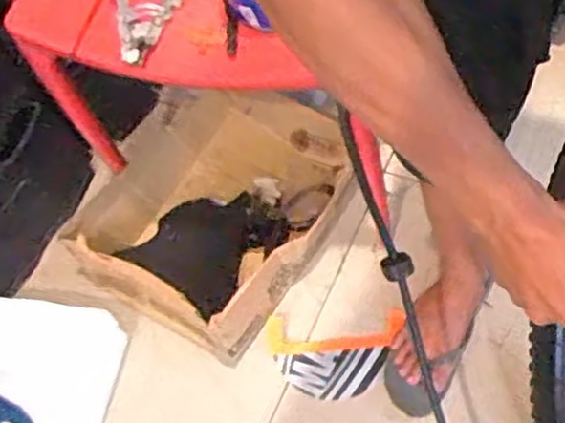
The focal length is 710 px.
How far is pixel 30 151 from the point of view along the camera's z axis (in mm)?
1223

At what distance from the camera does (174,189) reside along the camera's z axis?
1.301m

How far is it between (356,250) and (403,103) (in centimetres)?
80.4

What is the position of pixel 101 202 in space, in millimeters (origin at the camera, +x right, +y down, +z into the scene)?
(-266, -12, 1219)

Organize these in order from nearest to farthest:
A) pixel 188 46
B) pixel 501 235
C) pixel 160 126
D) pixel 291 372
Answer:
pixel 501 235
pixel 188 46
pixel 291 372
pixel 160 126

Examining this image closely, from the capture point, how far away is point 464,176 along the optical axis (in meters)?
0.452

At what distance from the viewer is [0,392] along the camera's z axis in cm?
123.0

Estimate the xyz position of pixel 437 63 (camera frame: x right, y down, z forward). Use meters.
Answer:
(0.092, -0.089, 0.418)

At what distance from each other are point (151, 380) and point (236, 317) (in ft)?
0.648

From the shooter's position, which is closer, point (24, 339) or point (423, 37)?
point (423, 37)

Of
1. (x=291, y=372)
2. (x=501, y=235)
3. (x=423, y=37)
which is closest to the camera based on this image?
(x=423, y=37)

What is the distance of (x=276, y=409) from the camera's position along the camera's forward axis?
44.08 inches

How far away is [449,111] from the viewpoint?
424mm

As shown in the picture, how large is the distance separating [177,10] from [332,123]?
37.1 centimetres

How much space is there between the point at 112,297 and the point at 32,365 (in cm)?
14.8

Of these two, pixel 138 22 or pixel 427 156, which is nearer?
pixel 427 156

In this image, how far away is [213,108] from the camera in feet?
4.458

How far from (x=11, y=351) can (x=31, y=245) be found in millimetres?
171

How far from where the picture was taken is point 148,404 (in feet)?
3.840

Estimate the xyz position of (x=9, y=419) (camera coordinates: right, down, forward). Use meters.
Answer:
(-0.396, 0.318, 1.212)

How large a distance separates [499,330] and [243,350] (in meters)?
0.400

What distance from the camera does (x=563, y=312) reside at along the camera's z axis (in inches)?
18.47

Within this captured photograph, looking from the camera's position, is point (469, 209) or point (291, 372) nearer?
point (469, 209)
